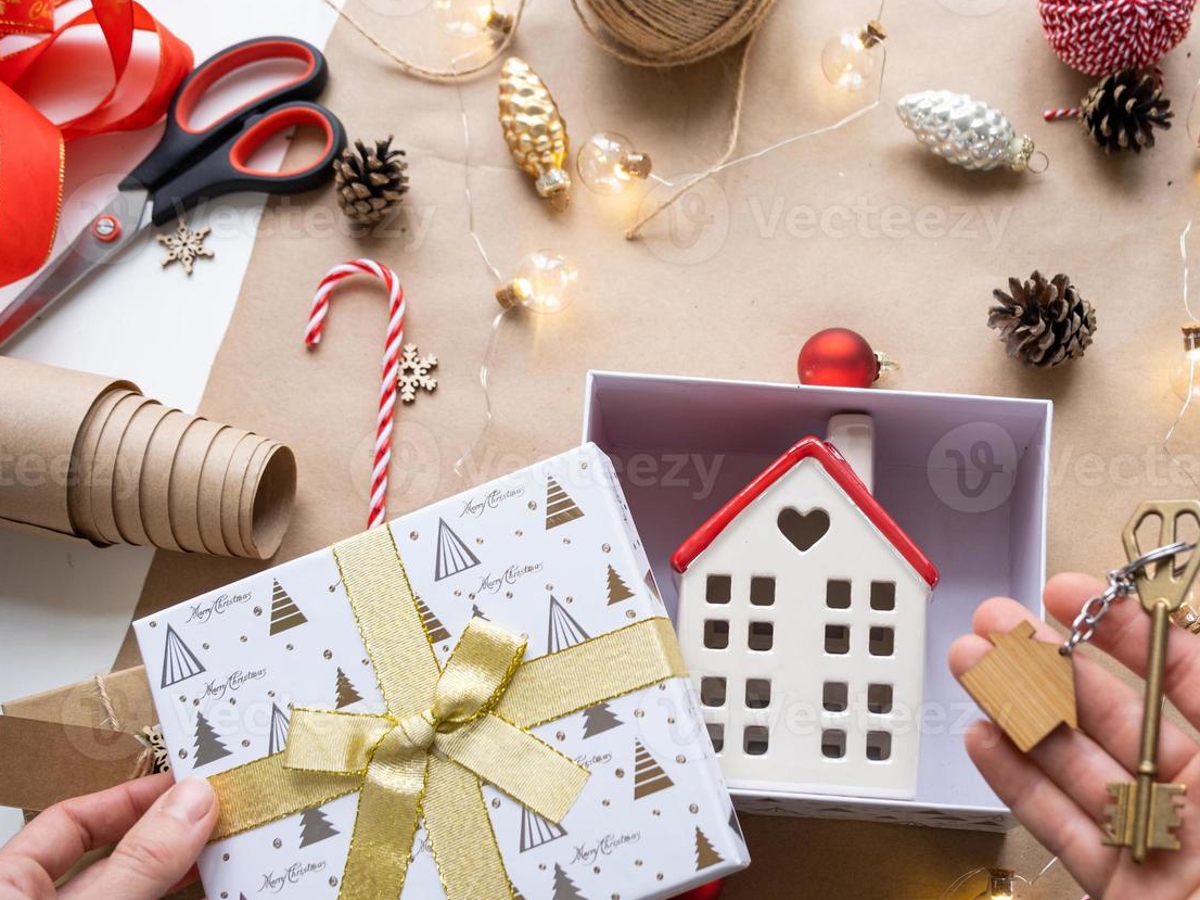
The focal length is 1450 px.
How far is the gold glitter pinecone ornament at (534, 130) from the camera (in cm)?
70.5
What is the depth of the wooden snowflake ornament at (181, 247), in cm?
72.2
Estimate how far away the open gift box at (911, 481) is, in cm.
68.2
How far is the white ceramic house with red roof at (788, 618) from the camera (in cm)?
61.0
